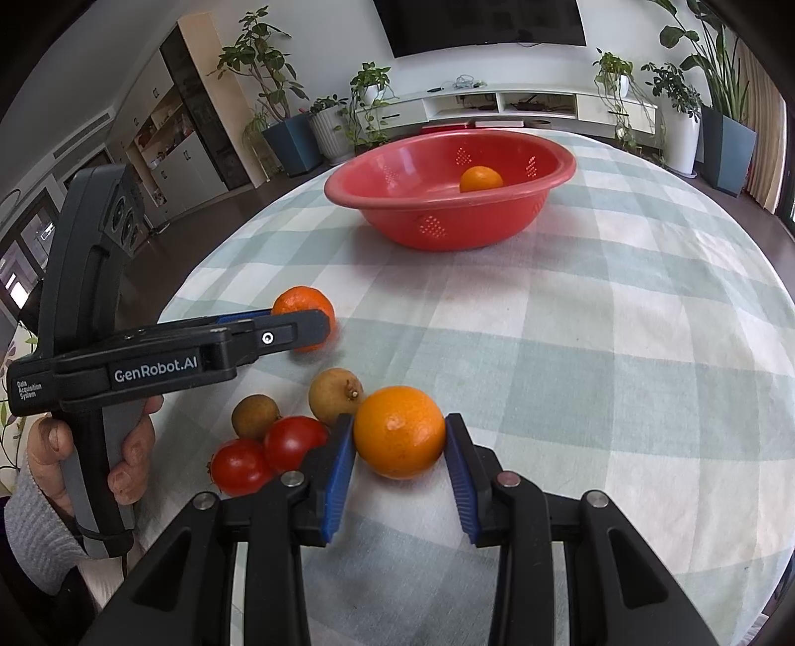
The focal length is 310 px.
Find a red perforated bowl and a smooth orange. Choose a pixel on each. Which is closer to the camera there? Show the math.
Red perforated bowl: pixel (401, 185), depth ~ 27.5 cm
Smooth orange: pixel (398, 425), depth ~ 10.4 cm
Comparison: 10.4 < 27.5
Closer to the camera: smooth orange
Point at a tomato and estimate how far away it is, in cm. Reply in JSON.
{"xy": [288, 440], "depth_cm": 11.9}
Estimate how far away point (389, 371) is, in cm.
16.1
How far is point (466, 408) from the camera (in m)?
0.136
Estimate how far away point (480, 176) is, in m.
0.210
